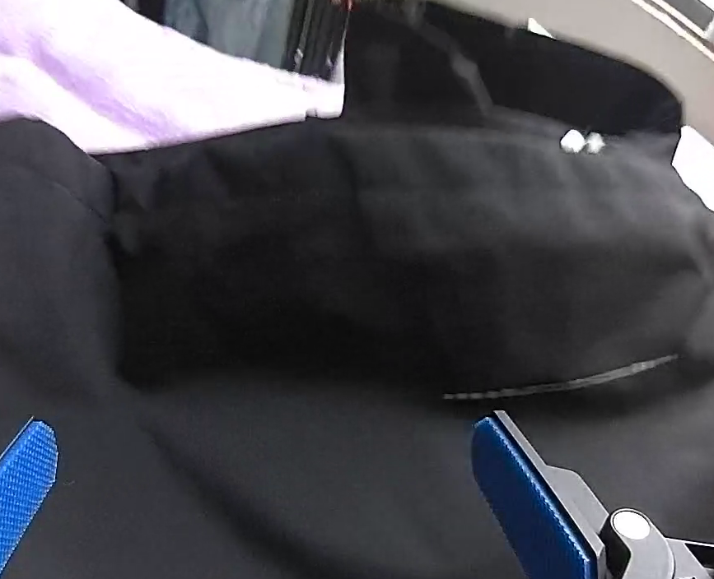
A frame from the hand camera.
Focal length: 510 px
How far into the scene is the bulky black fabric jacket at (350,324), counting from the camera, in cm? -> From where the picture was taken, the bulky black fabric jacket at (350,324) is about 18.5 centimeters away.
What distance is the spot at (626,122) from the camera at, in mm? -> The camera is separated from the spot at (626,122) by 252 millimeters.
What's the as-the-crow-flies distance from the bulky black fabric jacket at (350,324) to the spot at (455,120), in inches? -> A string stretched from the bulky black fabric jacket at (350,324) to the spot at (455,120) would measure 3.5 inches.
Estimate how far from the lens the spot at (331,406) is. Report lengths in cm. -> The spot at (331,406) appears at a camera distance of 19.7 centimeters.
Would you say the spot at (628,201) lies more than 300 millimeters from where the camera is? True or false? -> false
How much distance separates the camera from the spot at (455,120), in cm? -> The distance between the lens and the spot at (455,120) is 19.1 centimeters.
